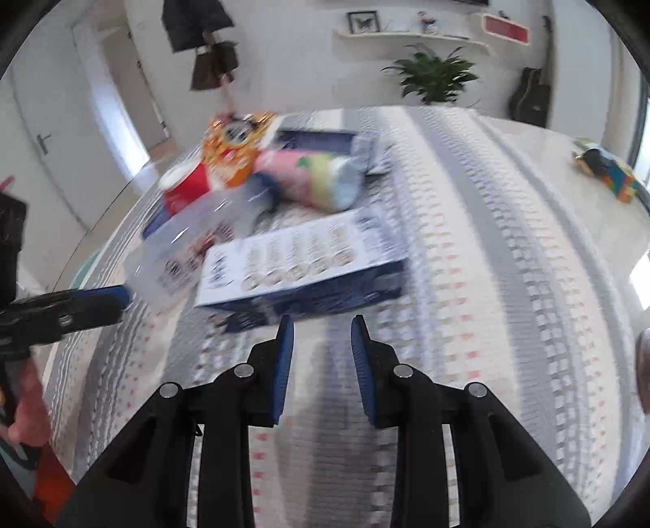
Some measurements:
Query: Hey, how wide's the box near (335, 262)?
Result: 6.5 centimetres.
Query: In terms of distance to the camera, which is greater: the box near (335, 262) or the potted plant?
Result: The potted plant.
